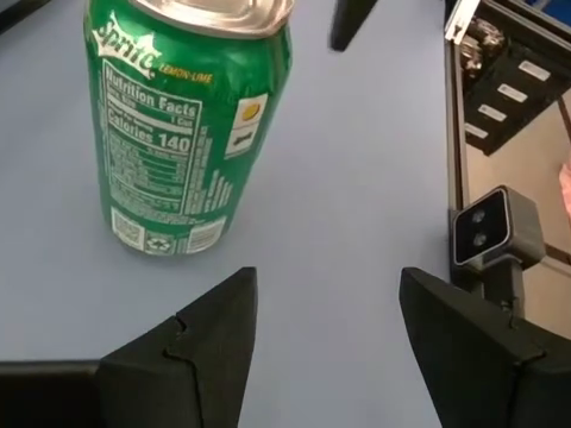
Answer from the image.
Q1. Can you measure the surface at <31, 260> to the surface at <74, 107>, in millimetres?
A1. 99 mm

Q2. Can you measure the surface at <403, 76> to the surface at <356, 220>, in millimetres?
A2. 204 mm

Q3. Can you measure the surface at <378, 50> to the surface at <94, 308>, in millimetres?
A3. 356 mm

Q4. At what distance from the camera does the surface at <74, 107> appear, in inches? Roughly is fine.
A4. 9 in

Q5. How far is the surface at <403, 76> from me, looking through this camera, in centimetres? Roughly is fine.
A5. 38 cm

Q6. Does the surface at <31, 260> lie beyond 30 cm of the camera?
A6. no

